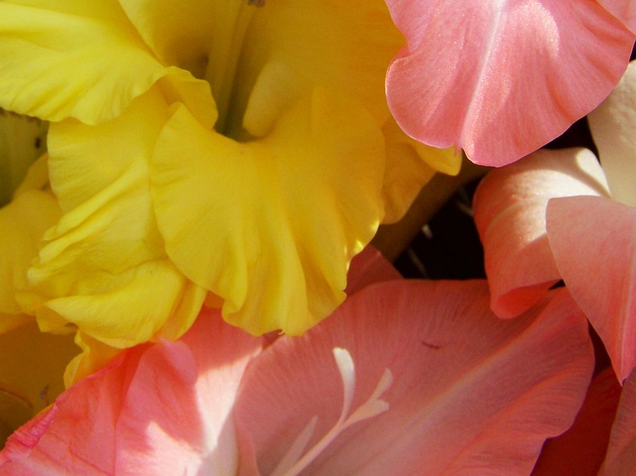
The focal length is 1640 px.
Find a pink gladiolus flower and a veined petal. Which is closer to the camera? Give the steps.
Pink gladiolus flower: at (324, 393), depth: about 26.3 cm
Veined petal: at (109, 235), depth: about 23.3 cm
Comparison: 23.3 < 26.3
Closer: veined petal
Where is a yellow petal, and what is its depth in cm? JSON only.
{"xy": [272, 210], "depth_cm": 24.1}
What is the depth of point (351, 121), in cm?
24.3
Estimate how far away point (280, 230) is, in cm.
24.0
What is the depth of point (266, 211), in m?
0.241
